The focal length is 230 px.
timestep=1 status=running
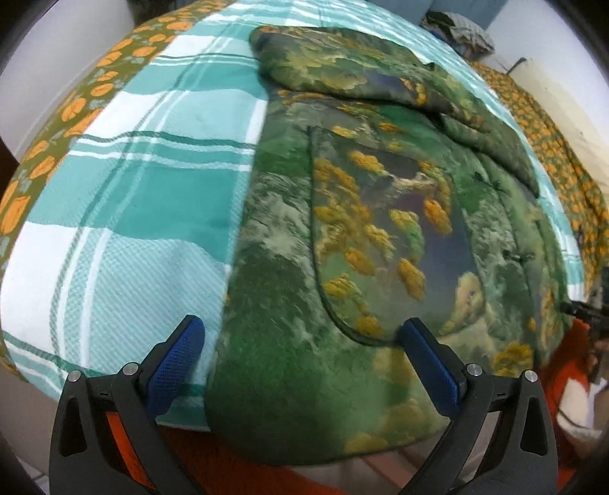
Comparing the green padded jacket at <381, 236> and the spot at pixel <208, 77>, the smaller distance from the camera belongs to the green padded jacket at <381, 236>.
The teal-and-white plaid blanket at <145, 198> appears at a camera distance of 4.4in.
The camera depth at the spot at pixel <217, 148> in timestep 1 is 5.3in.
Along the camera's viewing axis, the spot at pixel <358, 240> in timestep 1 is 4.8in out.
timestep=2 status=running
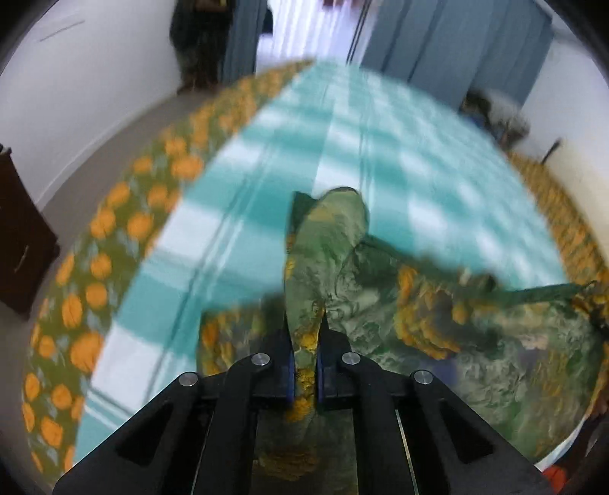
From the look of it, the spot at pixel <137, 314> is 7.3in from the camera.
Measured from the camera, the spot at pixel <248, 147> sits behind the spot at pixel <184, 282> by 5.5in.
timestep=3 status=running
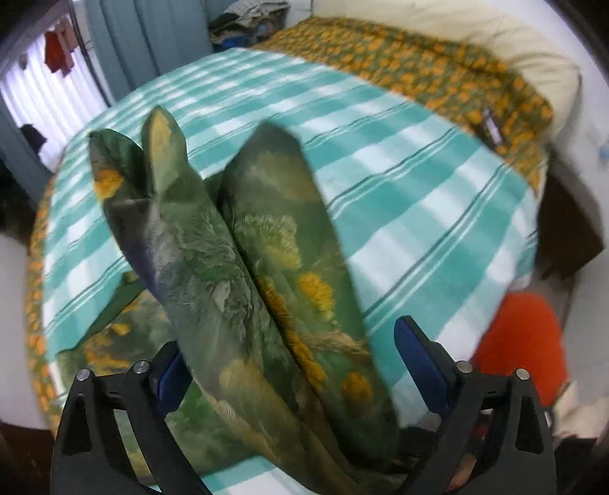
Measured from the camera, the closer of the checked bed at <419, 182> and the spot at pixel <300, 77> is the checked bed at <419, 182>.
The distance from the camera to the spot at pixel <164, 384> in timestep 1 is 2.5in.
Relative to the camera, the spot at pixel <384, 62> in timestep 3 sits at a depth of 24.0in.
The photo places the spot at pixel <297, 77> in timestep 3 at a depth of 24.7in.
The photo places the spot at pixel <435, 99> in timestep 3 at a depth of 20.7in.
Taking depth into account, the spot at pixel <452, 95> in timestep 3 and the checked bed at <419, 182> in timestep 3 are 18.7in apart.
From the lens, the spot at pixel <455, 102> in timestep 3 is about 19.7in away.
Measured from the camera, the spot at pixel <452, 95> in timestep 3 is 19.9in away.
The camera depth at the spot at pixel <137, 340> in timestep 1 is 3.2in.
